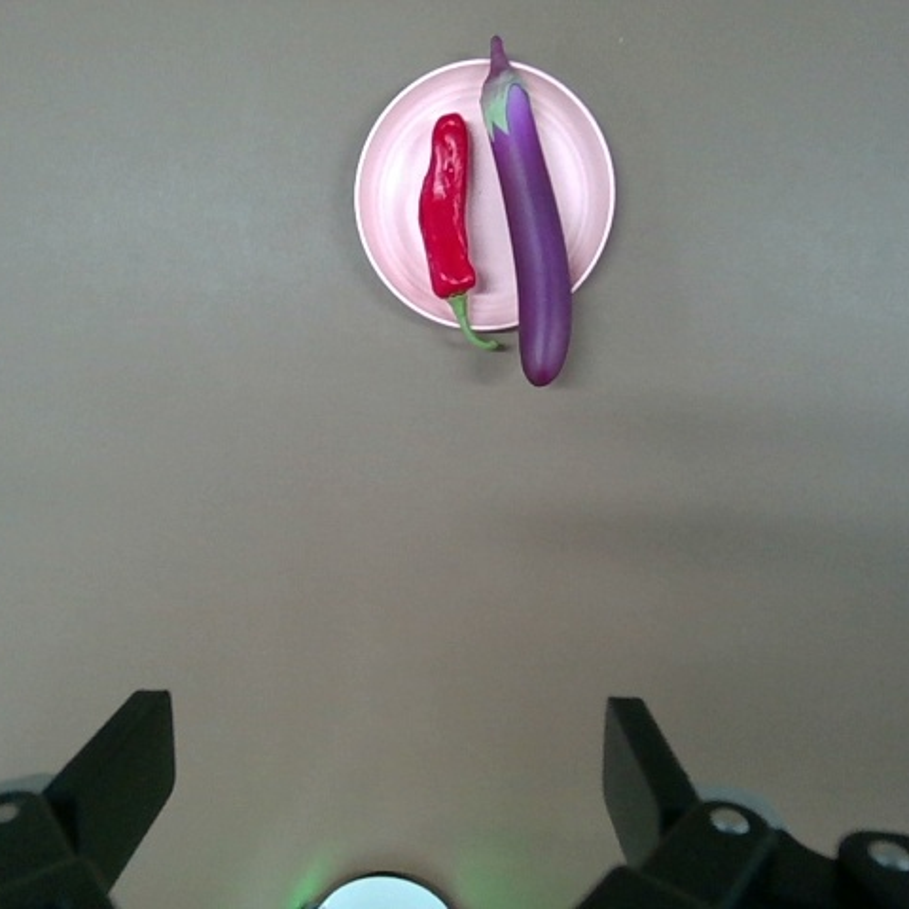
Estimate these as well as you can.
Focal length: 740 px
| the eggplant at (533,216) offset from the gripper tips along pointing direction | 384 mm. |
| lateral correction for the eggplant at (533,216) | Right. |
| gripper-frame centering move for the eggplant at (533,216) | Right by 80 mm / up by 207 mm. |
